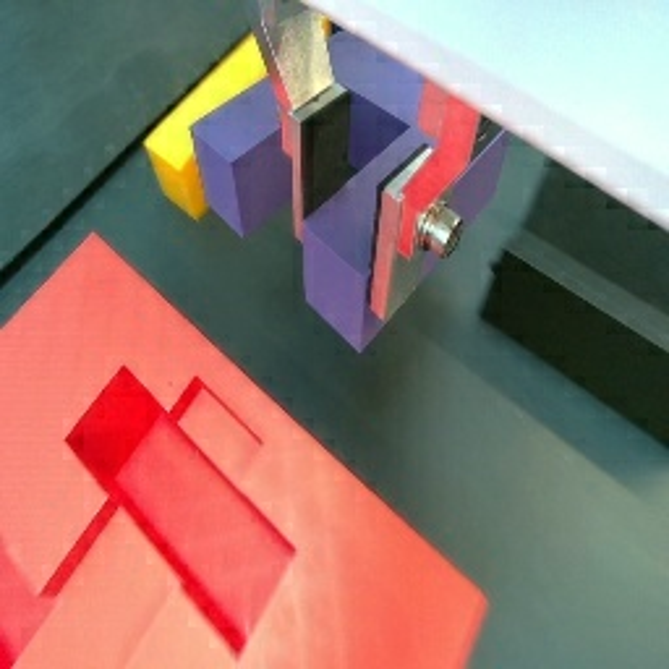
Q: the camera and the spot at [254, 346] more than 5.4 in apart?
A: Yes
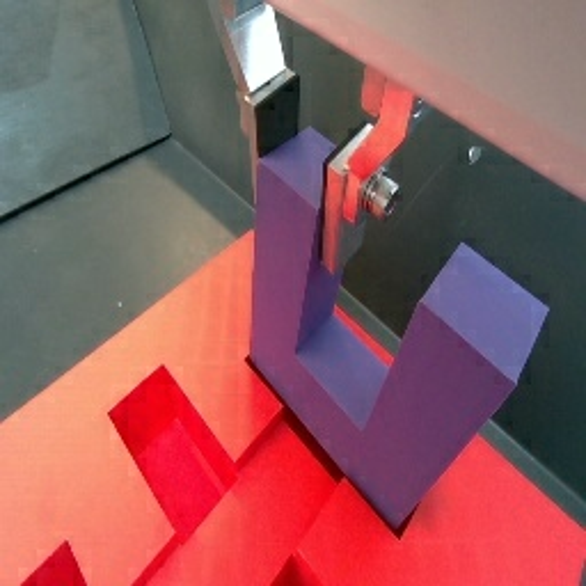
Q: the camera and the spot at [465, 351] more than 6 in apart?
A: No
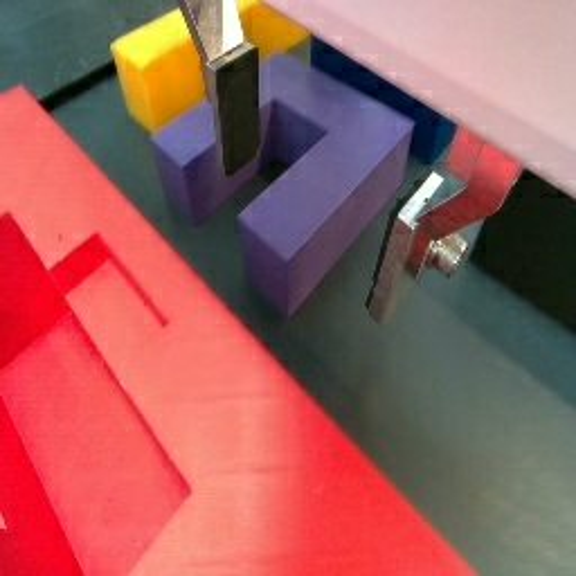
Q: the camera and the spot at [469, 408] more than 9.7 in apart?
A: No
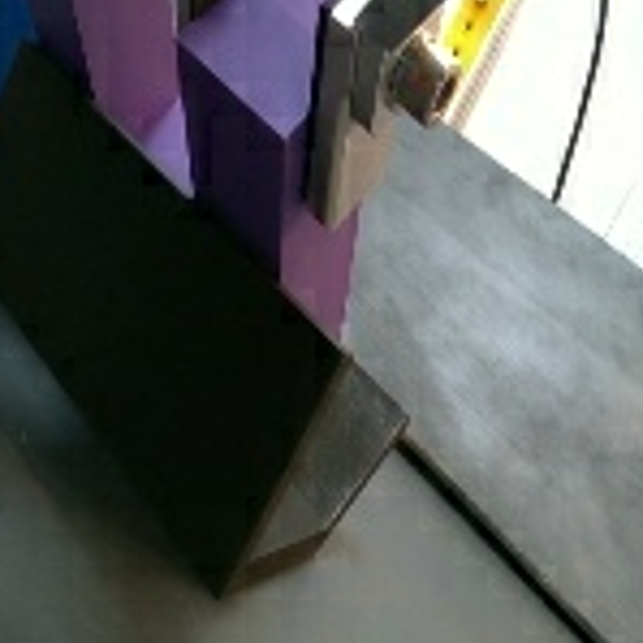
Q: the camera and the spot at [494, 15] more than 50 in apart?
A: No
